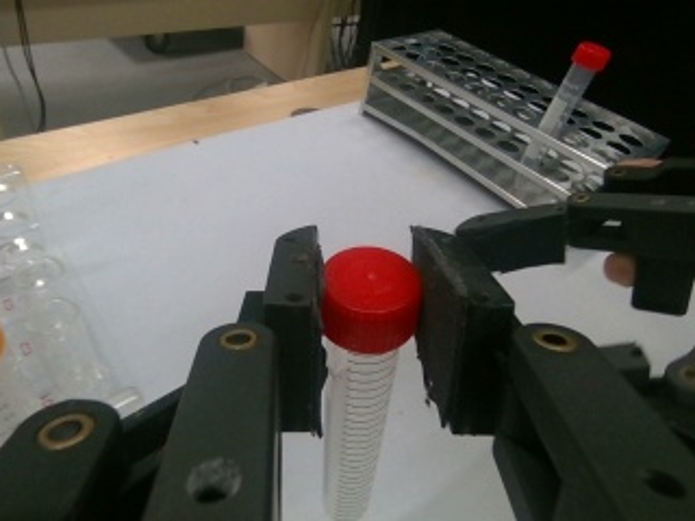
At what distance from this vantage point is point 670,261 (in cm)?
17.4

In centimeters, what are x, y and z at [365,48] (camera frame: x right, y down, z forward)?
(5.7, -67.6, 150.9)

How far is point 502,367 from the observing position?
0.261 feet

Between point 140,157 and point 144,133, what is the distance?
0.077 meters

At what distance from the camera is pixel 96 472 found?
52mm

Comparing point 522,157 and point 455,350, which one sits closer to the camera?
point 455,350

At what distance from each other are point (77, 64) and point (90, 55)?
10.0 centimetres

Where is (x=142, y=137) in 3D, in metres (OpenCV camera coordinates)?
(-0.192, -0.115, 0.427)

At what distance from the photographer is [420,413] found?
255mm

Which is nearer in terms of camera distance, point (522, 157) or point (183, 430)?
point (183, 430)

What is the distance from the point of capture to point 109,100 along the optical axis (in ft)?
5.607

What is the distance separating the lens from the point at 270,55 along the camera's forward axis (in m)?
2.098

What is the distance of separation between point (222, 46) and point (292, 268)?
8.092 feet

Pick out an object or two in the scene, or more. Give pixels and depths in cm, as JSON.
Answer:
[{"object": "red-capped tube", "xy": [361, 370], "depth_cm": 10.7}]

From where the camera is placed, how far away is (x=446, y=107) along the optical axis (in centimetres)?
44.1

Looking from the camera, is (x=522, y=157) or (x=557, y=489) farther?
(x=522, y=157)

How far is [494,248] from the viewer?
0.616ft

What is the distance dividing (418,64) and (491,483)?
34.4 cm
